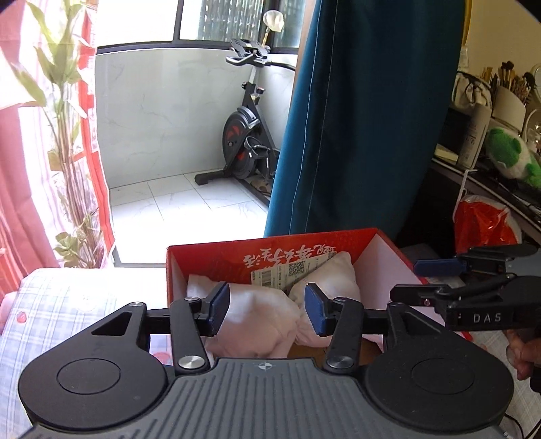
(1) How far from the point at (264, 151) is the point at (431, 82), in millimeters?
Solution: A string stretched from the point at (431, 82) to the point at (264, 151) would measure 1023mm.
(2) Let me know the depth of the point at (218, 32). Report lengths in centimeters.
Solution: From where the picture was taken, the point at (218, 32) is about 152.9cm away.
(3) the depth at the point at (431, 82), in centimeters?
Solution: From the lens, the point at (431, 82) is about 30.2cm away.
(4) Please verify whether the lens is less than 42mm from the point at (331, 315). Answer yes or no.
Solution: No
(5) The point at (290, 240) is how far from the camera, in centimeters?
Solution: The point at (290, 240) sits 32.9cm from the camera.
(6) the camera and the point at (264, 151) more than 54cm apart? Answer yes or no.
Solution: Yes
